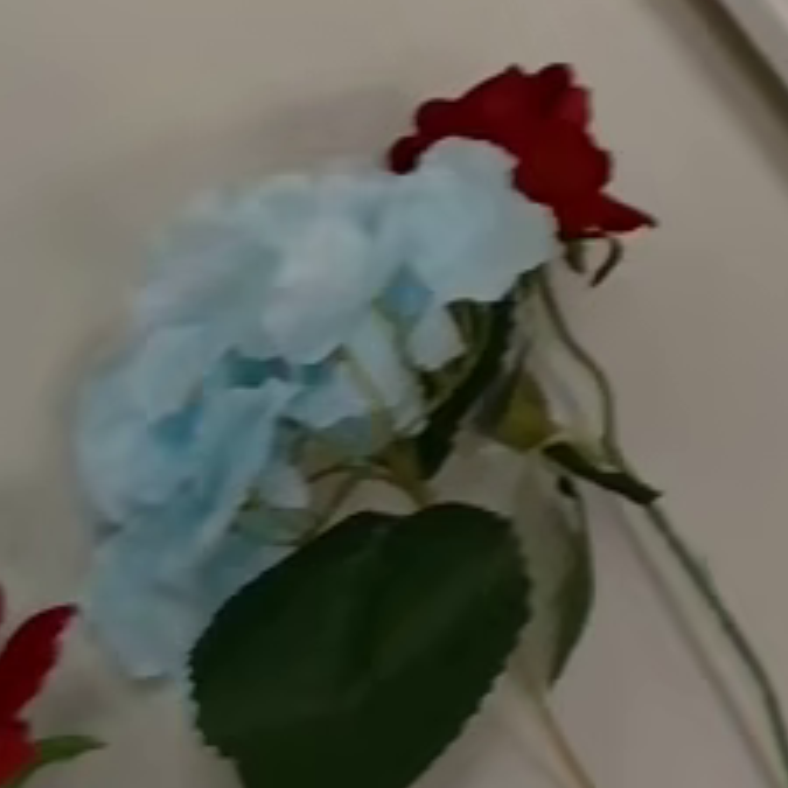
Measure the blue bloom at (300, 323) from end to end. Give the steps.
True size ≈ 15.2 cm
Edge pixels: (103, 526), (474, 144)
Size in the image = √((474 - 103)² + (526 - 144)²) = 533 px
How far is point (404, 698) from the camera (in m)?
0.337
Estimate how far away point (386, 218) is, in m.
0.378
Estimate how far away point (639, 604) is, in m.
0.498
